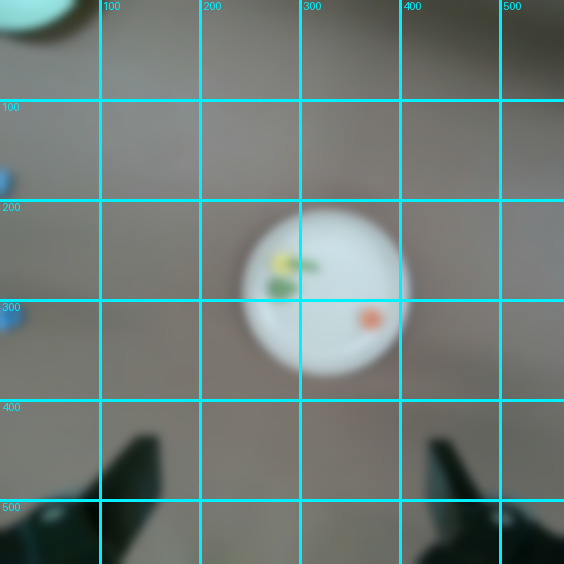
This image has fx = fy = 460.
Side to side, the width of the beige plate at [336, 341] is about 20.1 cm.
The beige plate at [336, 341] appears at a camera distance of 56.9 cm.
